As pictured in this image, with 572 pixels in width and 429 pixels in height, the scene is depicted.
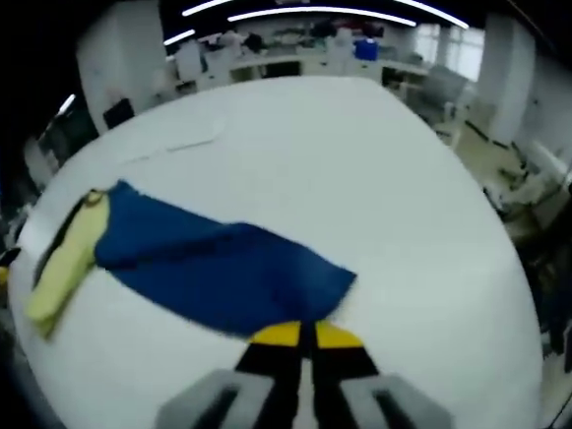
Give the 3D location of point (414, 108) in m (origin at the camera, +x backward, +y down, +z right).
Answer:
(-1.512, -1.050, 1.201)

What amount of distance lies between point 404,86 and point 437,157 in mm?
2003

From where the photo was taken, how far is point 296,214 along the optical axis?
215 millimetres

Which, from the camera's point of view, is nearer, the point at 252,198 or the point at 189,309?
the point at 189,309

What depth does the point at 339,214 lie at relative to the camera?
20.9cm

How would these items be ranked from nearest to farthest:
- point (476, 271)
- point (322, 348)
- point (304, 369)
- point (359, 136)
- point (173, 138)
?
1. point (322, 348)
2. point (304, 369)
3. point (476, 271)
4. point (359, 136)
5. point (173, 138)

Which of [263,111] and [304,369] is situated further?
[263,111]

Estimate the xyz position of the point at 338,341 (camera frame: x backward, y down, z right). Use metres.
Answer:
(-0.083, 0.061, 0.024)

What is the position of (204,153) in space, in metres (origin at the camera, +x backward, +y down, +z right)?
(-0.339, -0.111, -0.147)

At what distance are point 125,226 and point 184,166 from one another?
141 millimetres

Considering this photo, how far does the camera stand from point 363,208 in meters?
0.211

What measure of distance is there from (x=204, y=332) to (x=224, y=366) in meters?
0.034

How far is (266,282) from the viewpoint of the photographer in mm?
159

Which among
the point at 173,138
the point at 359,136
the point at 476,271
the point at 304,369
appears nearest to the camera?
the point at 304,369

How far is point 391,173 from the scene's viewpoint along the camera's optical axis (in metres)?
0.248

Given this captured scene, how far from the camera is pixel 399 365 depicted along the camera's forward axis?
10.4cm

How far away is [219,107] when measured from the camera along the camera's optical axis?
54.0 centimetres

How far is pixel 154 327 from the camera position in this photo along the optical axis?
142 millimetres

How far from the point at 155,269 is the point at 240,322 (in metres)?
0.115

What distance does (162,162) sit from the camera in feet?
1.142

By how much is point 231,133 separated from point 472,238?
42.8 centimetres

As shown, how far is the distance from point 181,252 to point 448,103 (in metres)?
2.064

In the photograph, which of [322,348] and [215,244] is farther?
[215,244]
